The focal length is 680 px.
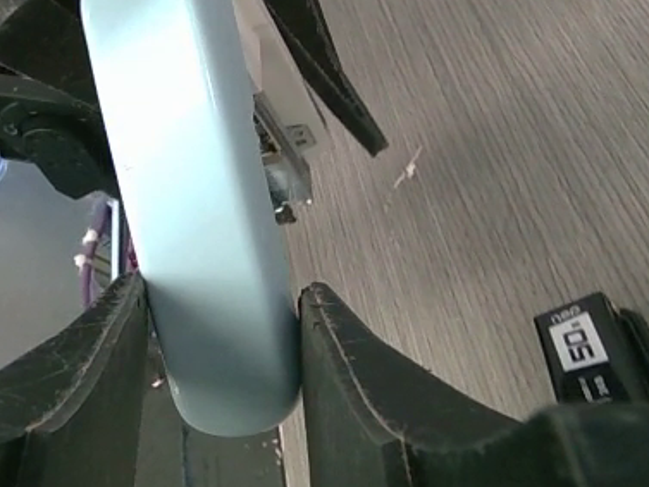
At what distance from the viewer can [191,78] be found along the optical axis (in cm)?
12.5

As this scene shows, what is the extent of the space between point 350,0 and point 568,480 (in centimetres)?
41.1

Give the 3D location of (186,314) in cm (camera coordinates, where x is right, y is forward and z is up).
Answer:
(-2.8, 13.3, -1.4)

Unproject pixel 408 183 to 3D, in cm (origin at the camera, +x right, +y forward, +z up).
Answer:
(4.0, 33.5, 3.0)

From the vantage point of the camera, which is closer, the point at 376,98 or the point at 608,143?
the point at 608,143

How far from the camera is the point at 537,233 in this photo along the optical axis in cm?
28.6

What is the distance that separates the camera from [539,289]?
277 millimetres

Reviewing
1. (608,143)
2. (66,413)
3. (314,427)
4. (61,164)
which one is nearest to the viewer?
(66,413)

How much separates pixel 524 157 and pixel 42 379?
0.257m

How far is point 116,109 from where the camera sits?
0.130 m

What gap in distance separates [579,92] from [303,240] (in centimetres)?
14.9

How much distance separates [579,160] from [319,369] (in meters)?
0.215

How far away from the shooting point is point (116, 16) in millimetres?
127

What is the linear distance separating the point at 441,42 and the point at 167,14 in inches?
10.14

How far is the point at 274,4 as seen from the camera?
186 millimetres

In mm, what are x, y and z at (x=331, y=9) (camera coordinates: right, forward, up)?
(4, 424, 149)

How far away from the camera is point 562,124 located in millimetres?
299

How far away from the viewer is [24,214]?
0.579 m

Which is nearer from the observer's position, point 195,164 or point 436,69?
point 195,164

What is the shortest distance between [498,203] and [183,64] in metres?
0.204

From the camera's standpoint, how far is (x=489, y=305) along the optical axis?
287 millimetres

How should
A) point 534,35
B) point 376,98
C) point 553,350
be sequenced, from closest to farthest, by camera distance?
point 553,350 < point 534,35 < point 376,98
